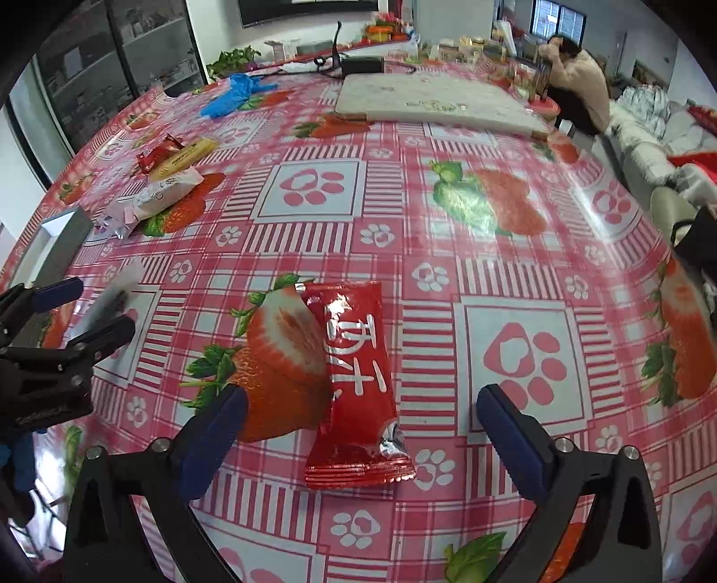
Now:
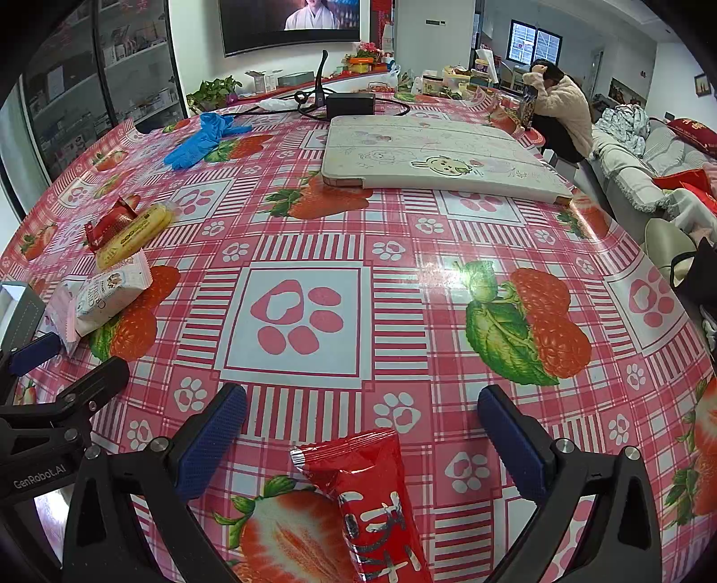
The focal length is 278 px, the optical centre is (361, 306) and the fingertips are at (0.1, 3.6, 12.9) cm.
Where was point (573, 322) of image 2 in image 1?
[531, 206]
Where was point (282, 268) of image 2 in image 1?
[304, 163]
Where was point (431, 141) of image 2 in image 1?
[428, 92]
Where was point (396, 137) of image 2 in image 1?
[398, 88]
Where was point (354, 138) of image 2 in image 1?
[363, 89]
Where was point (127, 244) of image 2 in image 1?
[178, 163]
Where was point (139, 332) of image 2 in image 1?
[190, 212]
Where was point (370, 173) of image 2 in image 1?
[372, 109]
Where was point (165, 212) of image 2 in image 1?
[210, 141]
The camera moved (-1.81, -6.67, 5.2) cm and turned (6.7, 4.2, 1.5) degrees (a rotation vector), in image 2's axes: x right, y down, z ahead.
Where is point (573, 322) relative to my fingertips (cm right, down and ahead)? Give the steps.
Match in image 1: (531, 206)
Lens distortion: too large to triangulate
Estimated depth ~ 13.1 cm
Right of the camera ~ 12.8 cm
Down from the camera ~ 1.0 cm
From the fingertips = (right, down, depth) - fingertips = (12.8, 1.0, 13.1) - (0.1, 3.6, 12.9) = (12.7, -2.6, 0.2) cm
Between the fingers? no
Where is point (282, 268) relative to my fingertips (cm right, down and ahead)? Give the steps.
Match in image 1: (304, 163)
Lens distortion: too large to triangulate
Estimated depth ~ 15.3 cm
Right of the camera ~ -4.5 cm
Down from the camera ~ -2.2 cm
From the fingertips = (right, down, depth) - fingertips = (-4.5, -2.2, 15.3) - (0.1, 3.6, 12.9) = (-4.6, -5.8, 2.4) cm
Between the fingers? no
